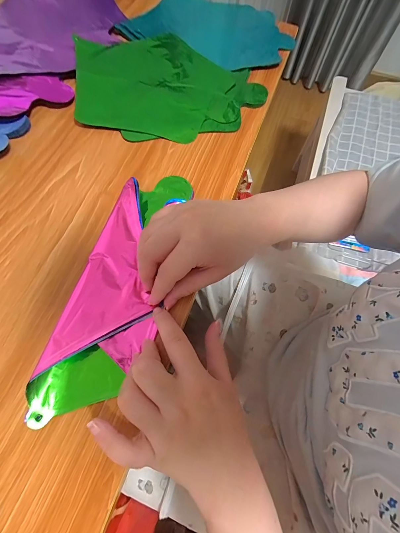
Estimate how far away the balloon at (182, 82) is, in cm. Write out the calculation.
Edges: (75, 95), (268, 92)
Physical size ≈ 29.0 cm
Size in pixels = √((268 - 75)² + (95 - 92)²) = 193 px
Focal length ≈ 250 px
Depth = focal length · physical size / size in pixels = 250 · 29.0 / 193 = 37.6 cm
